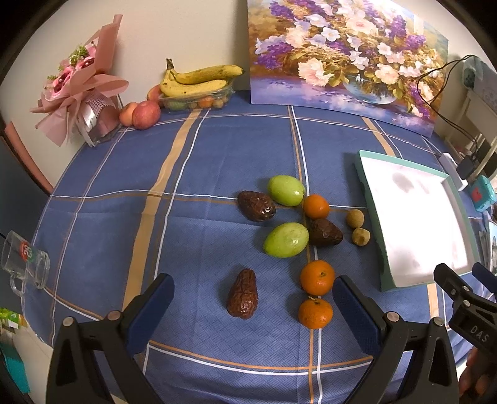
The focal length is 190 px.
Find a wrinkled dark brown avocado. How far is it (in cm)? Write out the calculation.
Position in the image: (242, 298)
Endpoints: (230, 289), (258, 297)
Apparent size = √((258 − 230)² + (297 − 289)²) = 29 px
Physical size ≈ 2.9 cm
Distance = focal length × physical size / apparent size = 190 × 2.9 / 29 = 19.0 cm
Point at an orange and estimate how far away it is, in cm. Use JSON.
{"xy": [318, 274], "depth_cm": 18.2}
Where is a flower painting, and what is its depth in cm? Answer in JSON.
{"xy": [328, 69], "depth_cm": 31.6}
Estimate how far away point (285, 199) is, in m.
0.241
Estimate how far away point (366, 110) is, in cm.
37.4
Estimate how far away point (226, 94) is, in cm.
38.3
